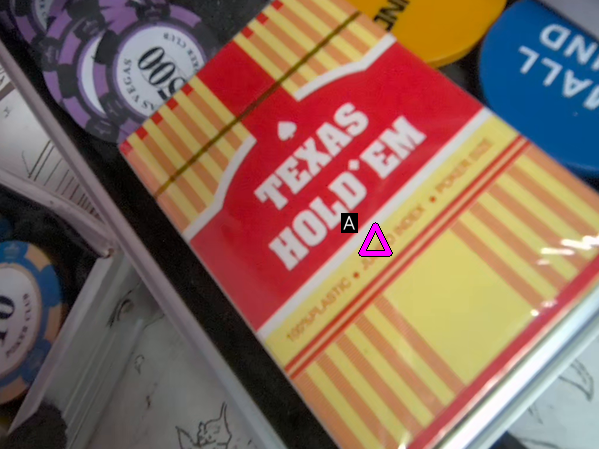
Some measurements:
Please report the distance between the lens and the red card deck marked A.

Approximately 7.4 centimeters

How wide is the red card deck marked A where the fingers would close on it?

Approximately 8.3 centimeters

